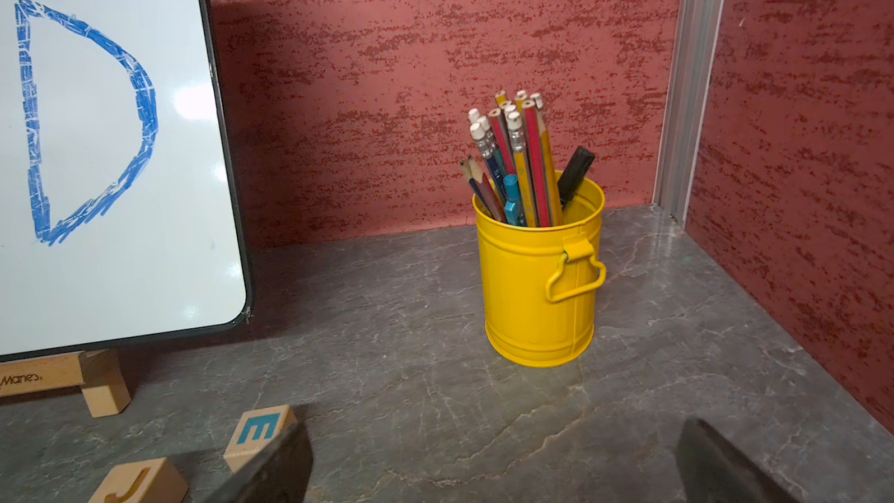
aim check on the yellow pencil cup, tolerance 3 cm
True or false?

False

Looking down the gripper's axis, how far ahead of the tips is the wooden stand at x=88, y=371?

About 12 cm along the axis.

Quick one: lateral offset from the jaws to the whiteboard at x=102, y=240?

Something like 27 cm to the left.

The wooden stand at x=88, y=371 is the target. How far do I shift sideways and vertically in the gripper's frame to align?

Move 27 cm to the left and 10 cm down.

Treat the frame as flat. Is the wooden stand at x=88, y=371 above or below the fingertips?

In the frame, the wooden stand at x=88, y=371 is above the fingertips.

